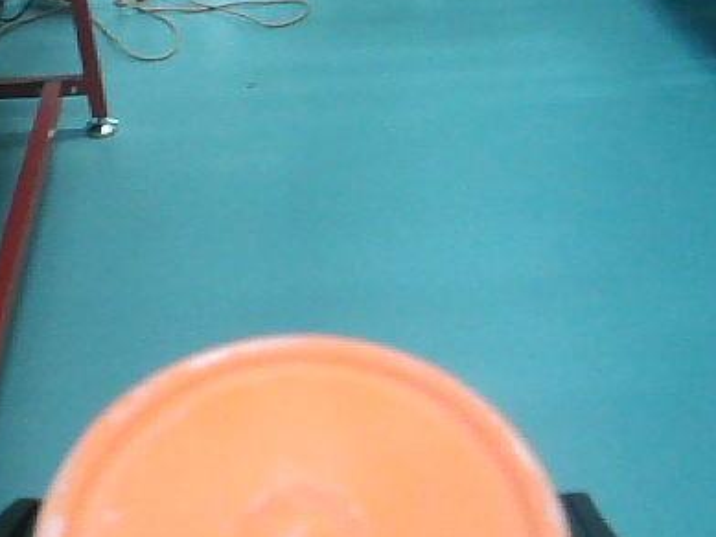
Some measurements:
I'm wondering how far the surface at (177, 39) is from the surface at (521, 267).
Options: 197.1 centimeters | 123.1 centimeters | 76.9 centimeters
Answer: 123.1 centimeters
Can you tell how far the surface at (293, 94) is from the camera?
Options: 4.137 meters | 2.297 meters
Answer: 2.297 meters
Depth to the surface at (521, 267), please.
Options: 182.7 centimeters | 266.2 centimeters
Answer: 182.7 centimeters
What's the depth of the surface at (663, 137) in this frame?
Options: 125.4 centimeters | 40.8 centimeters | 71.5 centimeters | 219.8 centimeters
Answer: 219.8 centimeters
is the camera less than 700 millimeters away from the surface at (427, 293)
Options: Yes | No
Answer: No
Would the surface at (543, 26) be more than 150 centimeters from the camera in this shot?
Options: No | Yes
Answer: Yes
